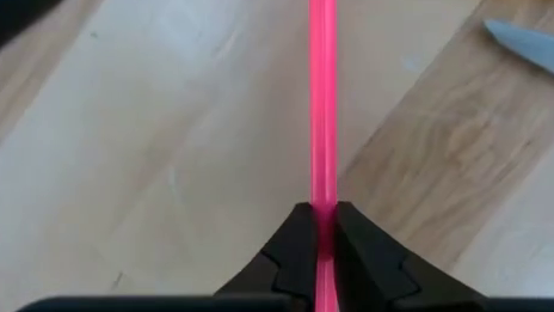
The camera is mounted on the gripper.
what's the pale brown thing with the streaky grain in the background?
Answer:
a wood-look surface
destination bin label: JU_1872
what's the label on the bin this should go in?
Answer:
it should go in the bin labelled JU_1872.
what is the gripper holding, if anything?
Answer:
a long thin pink stick
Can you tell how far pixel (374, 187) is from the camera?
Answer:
In this image, the depth of pixel (374, 187) is roughly 119 mm.
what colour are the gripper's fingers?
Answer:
the gripper's fingers are black.
